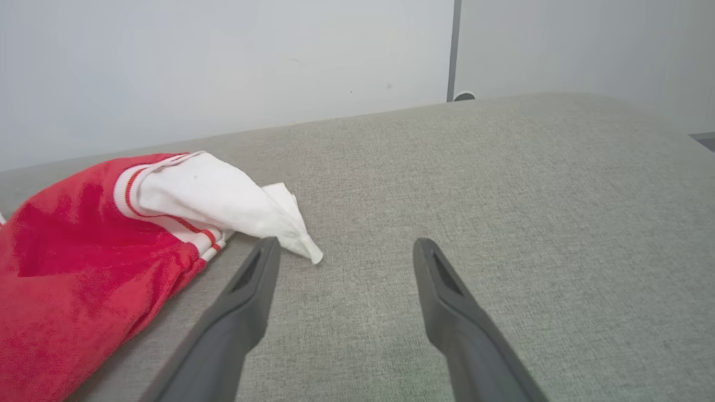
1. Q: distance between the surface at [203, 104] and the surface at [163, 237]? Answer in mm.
Measured point to point, the surface at [203, 104] and the surface at [163, 237] are 384 mm apart.
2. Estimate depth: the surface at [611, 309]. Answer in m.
From the viewpoint of this photo, the surface at [611, 309] is 0.187 m away.
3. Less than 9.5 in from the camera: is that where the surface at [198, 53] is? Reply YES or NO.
NO
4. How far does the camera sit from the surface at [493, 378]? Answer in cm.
The surface at [493, 378] lies at roughly 6.7 cm from the camera.
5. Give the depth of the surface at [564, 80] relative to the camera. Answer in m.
The camera is separated from the surface at [564, 80] by 0.670 m.
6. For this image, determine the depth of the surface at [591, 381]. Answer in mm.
Measured from the camera, the surface at [591, 381] is 162 mm away.
